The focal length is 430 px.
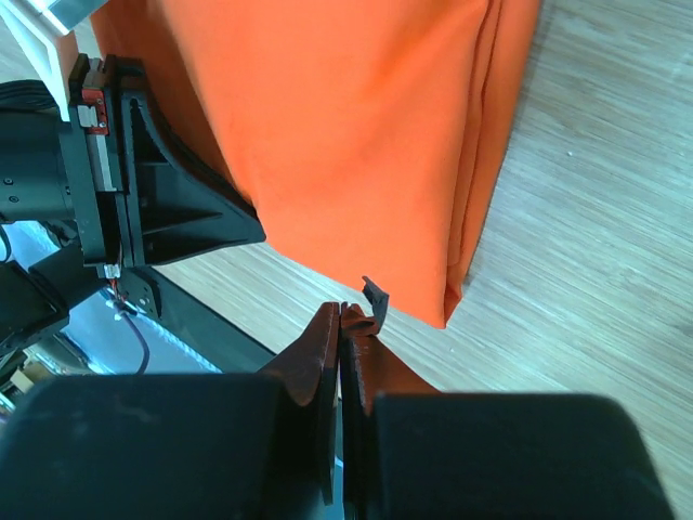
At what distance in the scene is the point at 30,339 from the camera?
0.419 m

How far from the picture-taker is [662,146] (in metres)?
0.150

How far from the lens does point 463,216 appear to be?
198mm

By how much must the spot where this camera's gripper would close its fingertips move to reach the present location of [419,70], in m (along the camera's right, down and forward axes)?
(0.029, -0.088, 0.007)

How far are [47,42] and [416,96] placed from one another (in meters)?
0.148

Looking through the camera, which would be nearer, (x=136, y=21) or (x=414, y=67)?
(x=414, y=67)

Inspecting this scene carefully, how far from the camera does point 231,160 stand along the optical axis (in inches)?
9.65

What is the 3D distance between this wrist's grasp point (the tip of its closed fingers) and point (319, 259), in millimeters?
109

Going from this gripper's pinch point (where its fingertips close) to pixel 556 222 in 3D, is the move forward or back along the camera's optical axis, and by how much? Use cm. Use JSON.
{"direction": "forward", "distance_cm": 3.7}

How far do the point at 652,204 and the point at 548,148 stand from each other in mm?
44

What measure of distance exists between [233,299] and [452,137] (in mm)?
285

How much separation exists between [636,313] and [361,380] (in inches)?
6.70

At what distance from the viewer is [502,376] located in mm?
261

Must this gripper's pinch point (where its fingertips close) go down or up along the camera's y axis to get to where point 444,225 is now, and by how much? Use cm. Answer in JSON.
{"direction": "up", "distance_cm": 3.3}

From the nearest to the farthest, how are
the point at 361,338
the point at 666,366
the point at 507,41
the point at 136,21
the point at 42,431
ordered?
the point at 42,431
the point at 361,338
the point at 507,41
the point at 666,366
the point at 136,21

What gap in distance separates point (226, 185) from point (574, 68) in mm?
188

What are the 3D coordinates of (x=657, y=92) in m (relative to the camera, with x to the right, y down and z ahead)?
(0.105, -0.056, 0.142)

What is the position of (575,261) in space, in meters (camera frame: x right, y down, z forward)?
(0.104, 0.001, 0.192)

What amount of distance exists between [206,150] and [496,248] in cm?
17.5

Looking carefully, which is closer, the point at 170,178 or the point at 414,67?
the point at 414,67

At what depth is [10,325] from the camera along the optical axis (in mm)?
398

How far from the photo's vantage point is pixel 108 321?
654 mm

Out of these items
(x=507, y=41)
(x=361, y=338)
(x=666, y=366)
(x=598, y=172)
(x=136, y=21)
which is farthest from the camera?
(x=136, y=21)

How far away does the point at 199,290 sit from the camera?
42.2cm

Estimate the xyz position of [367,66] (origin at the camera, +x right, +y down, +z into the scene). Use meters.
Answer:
(0.008, -0.077, 0.168)

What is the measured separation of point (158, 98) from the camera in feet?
0.789
